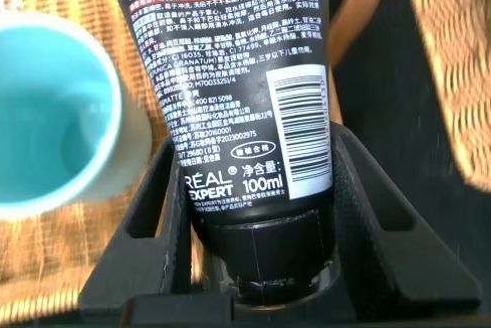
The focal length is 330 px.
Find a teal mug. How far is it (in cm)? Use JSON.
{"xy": [9, 117], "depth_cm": 16.9}
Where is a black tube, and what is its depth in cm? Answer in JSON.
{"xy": [245, 97], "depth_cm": 9.0}
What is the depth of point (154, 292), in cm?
6.7
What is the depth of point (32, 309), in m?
0.16
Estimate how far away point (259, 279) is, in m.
0.09
